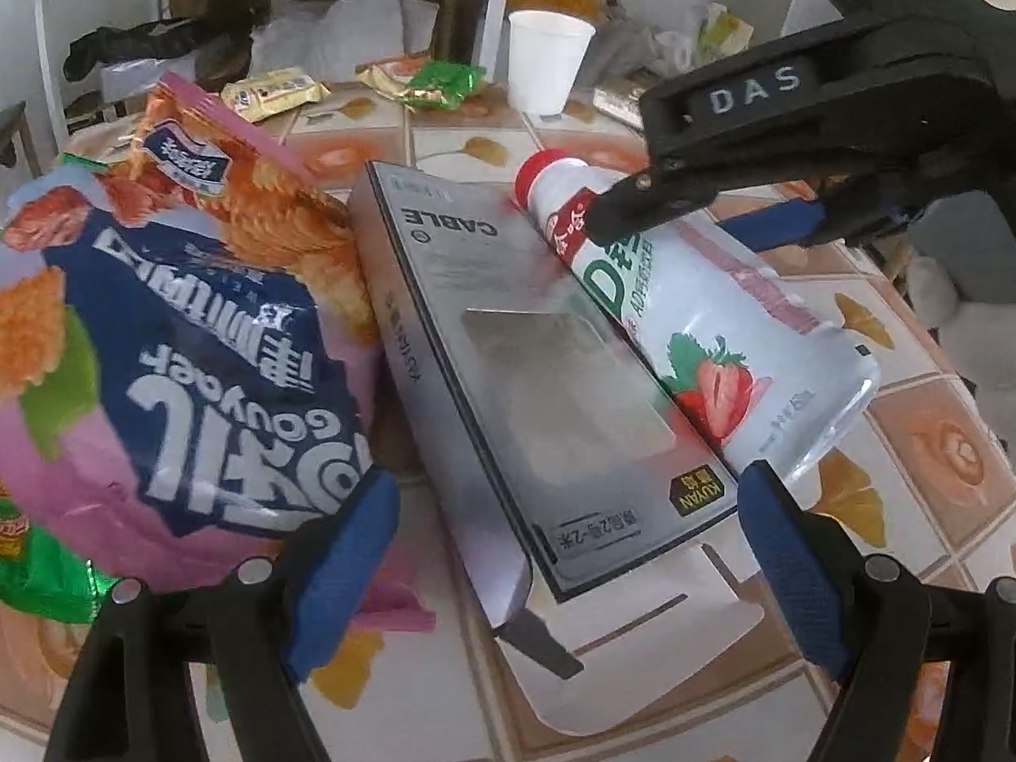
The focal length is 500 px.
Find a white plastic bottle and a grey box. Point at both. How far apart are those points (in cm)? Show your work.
White plastic bottle: pixel (715, 328), depth ≈ 16.0 cm
Grey box: pixel (536, 393), depth ≈ 14.5 cm
Offset across the image ≈ 6.1 cm
Depth offset = 16.0 - 14.5 = 1.5 cm
Total distance = sqrt(offset across the image^2 + depth offset^2) = sqrt(6.1^2 + 1.5^2) = 6.3 cm
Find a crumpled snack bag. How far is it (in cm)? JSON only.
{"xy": [183, 341], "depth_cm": 9.6}
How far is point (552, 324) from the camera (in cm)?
17.4
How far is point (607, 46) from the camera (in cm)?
122.5
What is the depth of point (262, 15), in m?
1.000
